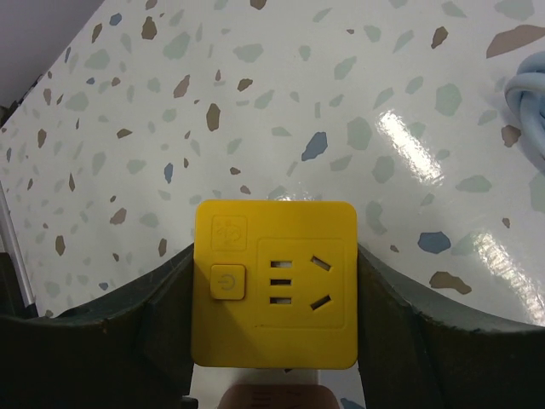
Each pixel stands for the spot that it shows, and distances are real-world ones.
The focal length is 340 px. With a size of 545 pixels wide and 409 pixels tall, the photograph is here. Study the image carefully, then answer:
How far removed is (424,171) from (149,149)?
0.680 feet

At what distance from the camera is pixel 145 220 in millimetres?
267

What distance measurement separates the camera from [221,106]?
0.244 metres

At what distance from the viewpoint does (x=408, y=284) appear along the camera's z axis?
95mm

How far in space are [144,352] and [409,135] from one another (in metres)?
0.169

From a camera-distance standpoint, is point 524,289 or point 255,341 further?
point 524,289

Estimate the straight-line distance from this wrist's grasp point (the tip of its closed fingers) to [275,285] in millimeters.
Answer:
33

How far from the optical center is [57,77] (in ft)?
1.096

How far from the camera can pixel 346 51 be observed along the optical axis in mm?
207

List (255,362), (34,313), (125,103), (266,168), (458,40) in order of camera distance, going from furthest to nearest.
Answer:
(34,313) → (125,103) → (266,168) → (458,40) → (255,362)

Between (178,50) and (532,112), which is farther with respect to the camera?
(178,50)

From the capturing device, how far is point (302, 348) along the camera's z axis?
11.2 cm

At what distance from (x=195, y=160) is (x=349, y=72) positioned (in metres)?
0.125

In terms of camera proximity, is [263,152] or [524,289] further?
[263,152]

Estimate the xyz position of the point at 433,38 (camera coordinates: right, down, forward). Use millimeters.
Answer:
(87, -96, 186)

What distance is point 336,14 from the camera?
0.212 meters

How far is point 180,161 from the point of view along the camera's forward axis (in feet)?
0.842

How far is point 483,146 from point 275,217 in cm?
12.2

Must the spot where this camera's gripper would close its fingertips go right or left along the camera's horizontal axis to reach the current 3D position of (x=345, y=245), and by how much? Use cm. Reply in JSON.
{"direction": "right", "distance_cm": 2.5}

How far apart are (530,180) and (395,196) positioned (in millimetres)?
64

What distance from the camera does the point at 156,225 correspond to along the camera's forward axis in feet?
0.858

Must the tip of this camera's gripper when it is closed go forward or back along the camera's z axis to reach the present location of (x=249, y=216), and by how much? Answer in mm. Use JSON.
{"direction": "back", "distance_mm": 26}

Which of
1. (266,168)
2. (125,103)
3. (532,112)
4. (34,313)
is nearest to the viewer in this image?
(532,112)

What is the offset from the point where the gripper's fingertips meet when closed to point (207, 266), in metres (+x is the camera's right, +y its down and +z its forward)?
(-0.024, 0.002, -0.030)

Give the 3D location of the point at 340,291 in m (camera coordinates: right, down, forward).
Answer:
(0.021, 0.028, 0.115)

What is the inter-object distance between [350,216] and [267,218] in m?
0.030

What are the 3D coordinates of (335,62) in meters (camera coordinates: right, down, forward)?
(0.036, -0.092, 0.209)
